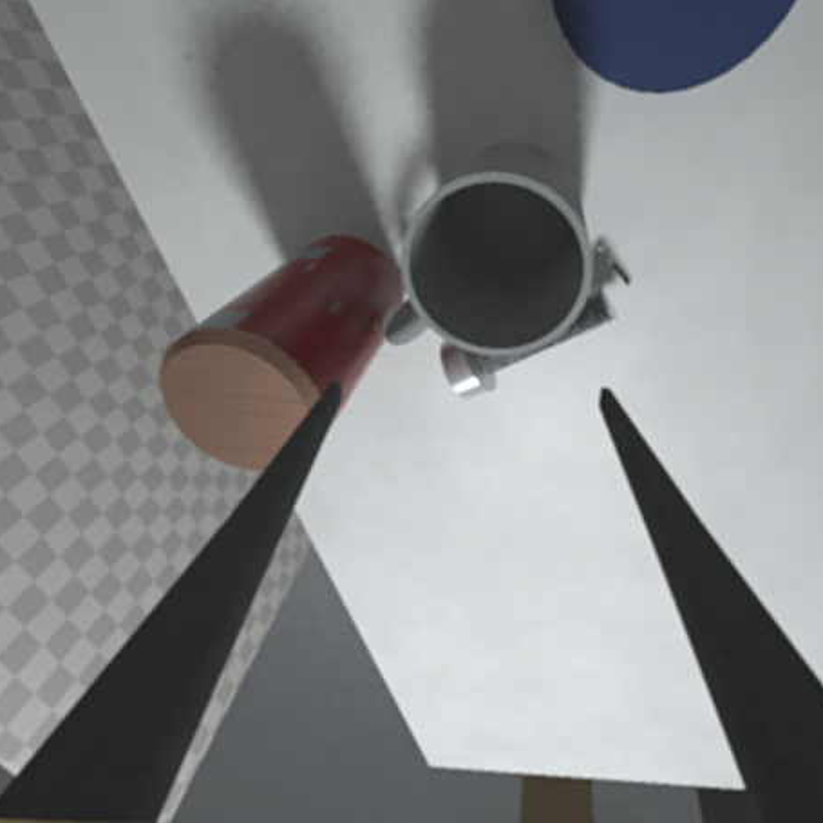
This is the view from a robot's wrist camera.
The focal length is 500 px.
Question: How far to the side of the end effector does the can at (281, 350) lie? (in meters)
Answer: left 0.07 meters

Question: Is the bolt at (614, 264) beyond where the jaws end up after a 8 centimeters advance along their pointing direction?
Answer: yes

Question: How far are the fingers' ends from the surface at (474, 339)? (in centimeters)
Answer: about 7 centimeters

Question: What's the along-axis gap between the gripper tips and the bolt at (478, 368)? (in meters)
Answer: about 0.12 meters

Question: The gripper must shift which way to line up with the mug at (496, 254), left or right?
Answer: right

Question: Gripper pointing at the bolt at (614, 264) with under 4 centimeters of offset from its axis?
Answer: no

